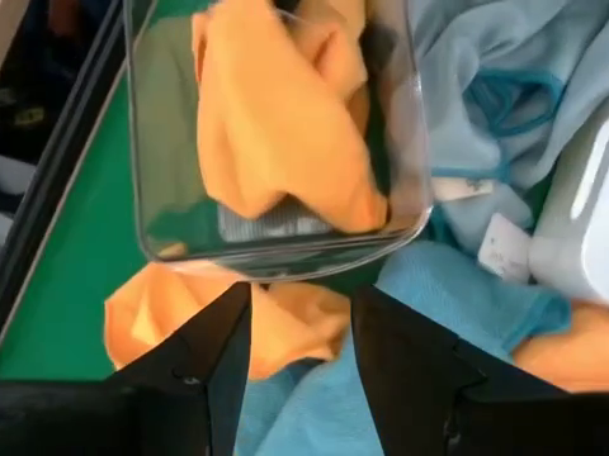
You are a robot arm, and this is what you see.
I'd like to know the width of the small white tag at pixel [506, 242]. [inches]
1.2

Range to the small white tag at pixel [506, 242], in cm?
25.4

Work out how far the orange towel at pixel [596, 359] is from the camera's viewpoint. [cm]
22.6

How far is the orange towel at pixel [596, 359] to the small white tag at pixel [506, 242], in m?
0.077

